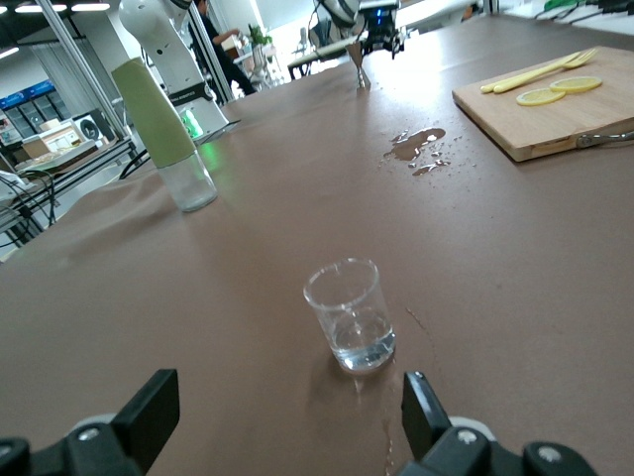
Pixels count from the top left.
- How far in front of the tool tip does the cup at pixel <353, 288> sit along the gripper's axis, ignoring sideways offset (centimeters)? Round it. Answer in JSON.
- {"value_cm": 11}
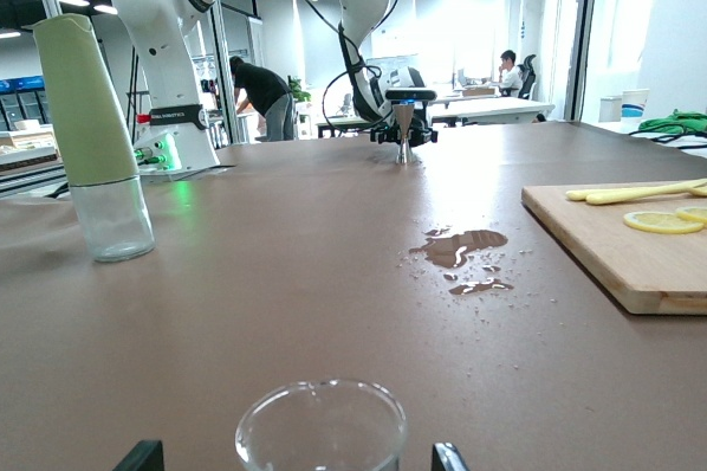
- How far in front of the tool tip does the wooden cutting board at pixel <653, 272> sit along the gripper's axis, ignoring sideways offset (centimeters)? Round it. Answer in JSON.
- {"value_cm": 15}
